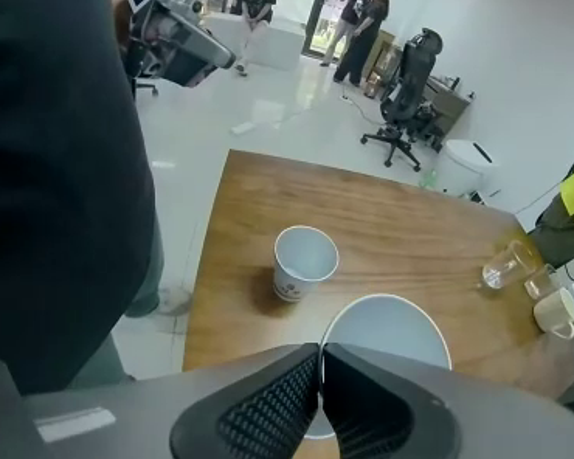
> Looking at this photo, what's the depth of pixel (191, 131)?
around 176 cm
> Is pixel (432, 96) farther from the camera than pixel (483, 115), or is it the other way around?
pixel (432, 96)
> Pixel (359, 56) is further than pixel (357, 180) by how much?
around 249 cm
